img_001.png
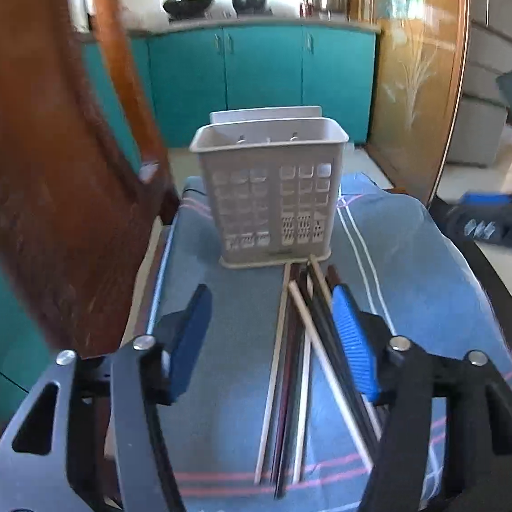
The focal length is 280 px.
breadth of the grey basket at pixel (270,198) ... 12.1 centimetres
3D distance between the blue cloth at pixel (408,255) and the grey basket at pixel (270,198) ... 20.6 centimetres
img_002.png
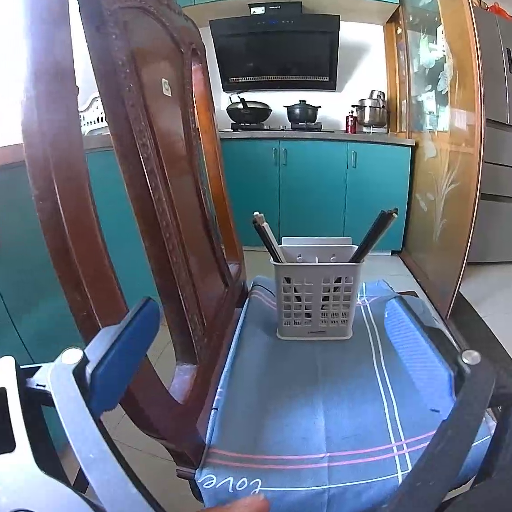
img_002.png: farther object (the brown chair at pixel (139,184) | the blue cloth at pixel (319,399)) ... the blue cloth
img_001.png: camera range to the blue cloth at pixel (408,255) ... 32.5 centimetres
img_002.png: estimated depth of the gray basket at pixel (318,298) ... 41.8 centimetres
